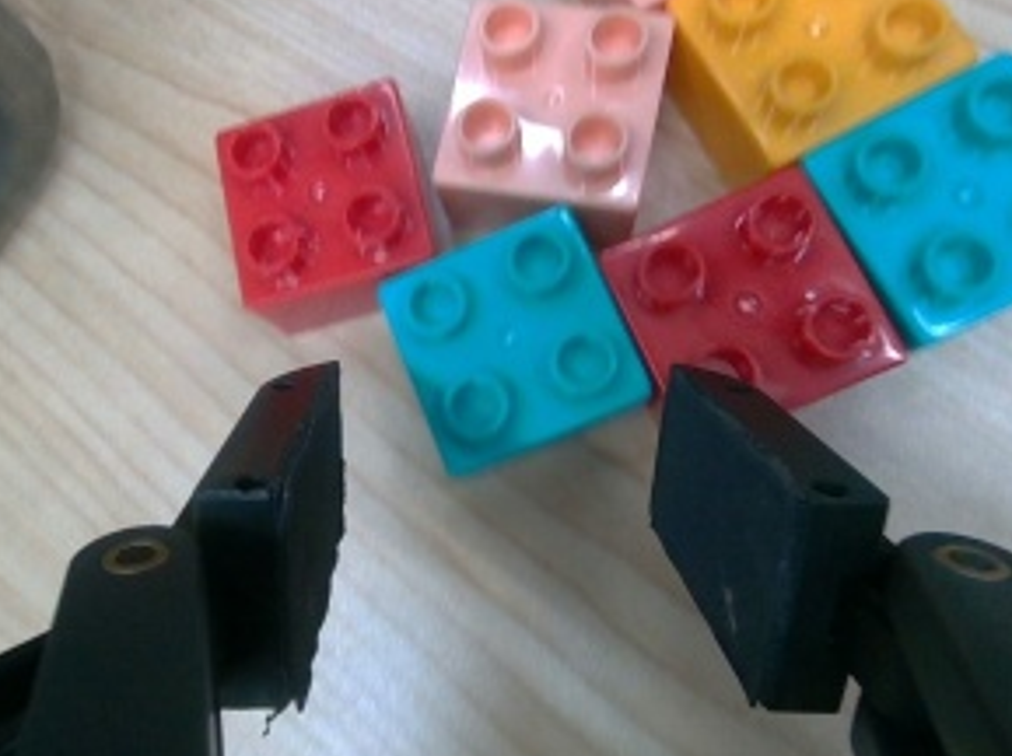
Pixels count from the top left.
If the teal brick at <513, 341> rolls and bumps the red brick at <330, 197>, does the red brick at <330, 197> get pushed left or right as the camera sees it?
=> left
With image x growing to the right, if the target is the teal brick at <513, 341> and the gripper is at the red brick at <330, 197>, is the error (target x minus gripper x) positive or negative?
=> positive
If the photo were read like a map with north at the top, which of the red brick at <330, 197> or the teal brick at <513, 341> would be further north?
=> the red brick
